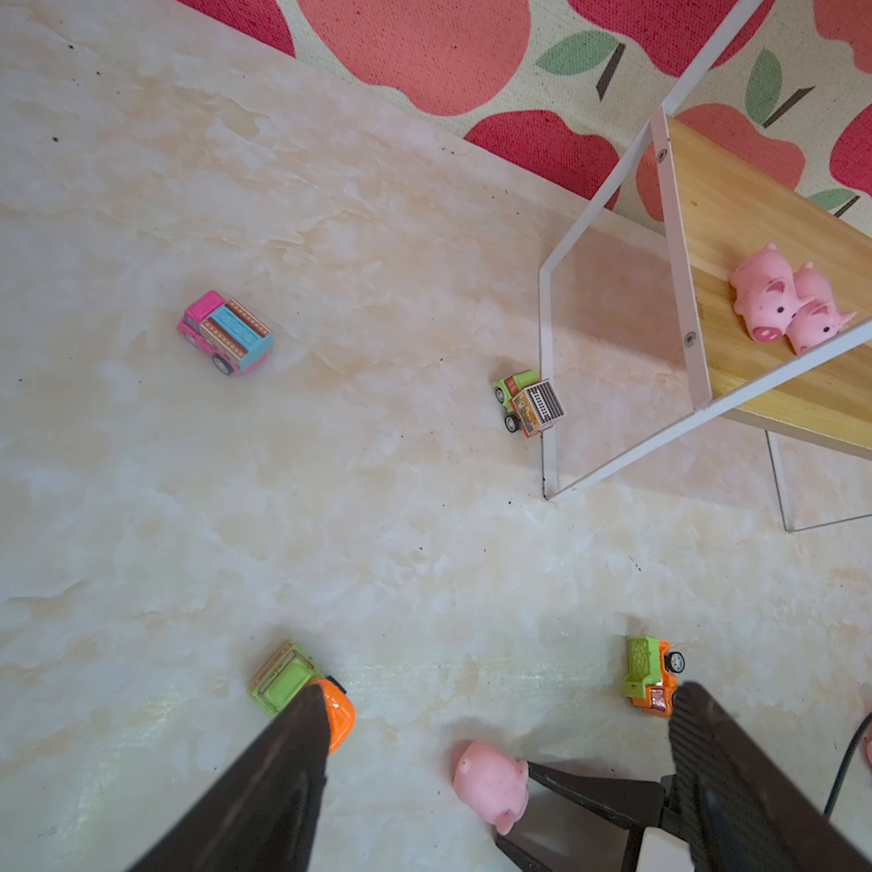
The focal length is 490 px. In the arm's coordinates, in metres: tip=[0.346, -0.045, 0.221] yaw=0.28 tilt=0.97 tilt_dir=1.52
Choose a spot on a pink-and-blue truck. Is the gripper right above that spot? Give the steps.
Pink-and-blue truck: pixel (225, 331)
Going straight down, the gripper lands at: (333, 682)
Offset right in the picture ≈ -0.085 m
Offset up in the picture ≈ 0.167 m
Picture right, in the arm's axes = (cos(yaw), sin(yaw)) = (cos(0.28), sin(0.28)) = (0.961, 0.276)
Picture up, in the arm's axes = (-sin(yaw), cos(yaw)) = (-0.276, 0.961)
Move = offset right × picture right + offset up × picture up = -0.085 × (0.961, 0.276) + 0.167 × (-0.276, 0.961) = (-0.128, 0.137) m
Target = tip + move = (0.346, -0.045) + (-0.128, 0.137) = (0.218, 0.092) m
Length of the move = √((-0.128)² + 0.137²) = 0.187 m
Lined up (within 0.02 m)? 0.187 ≥ 0.02, so no
